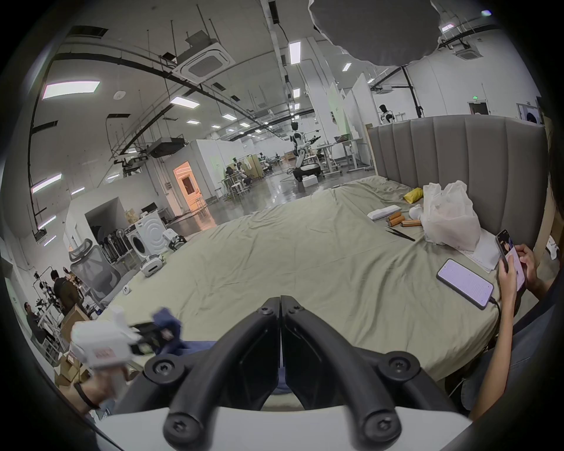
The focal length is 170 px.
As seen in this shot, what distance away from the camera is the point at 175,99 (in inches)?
114.02

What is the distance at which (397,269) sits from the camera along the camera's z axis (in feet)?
1.180

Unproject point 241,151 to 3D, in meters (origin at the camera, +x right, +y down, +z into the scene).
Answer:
(-1.890, -3.422, 7.005)

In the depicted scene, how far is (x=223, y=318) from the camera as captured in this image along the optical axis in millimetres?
414

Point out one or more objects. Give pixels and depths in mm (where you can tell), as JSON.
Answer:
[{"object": "grey headboard", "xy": [458, 152]}, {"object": "phone", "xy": [465, 287]}, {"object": "shirt", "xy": [166, 321], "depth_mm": 262}, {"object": "plastic bag", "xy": [448, 216]}]

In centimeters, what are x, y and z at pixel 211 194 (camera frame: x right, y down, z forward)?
(-310.8, -136.8, 685.0)

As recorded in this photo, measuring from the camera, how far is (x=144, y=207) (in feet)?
19.100

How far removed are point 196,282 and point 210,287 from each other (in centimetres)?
11.1

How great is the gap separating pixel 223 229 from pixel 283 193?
2.841m

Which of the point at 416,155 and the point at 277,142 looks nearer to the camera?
the point at 416,155

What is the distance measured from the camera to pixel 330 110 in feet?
15.796

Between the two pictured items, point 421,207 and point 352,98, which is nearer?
point 421,207

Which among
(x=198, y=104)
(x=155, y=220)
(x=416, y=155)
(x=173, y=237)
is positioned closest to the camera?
(x=416, y=155)

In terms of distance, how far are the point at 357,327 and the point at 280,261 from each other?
354 mm

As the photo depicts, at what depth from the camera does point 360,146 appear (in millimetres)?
3468

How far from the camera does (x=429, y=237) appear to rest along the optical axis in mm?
365

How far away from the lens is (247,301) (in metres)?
0.452

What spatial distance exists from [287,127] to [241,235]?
23.898 feet
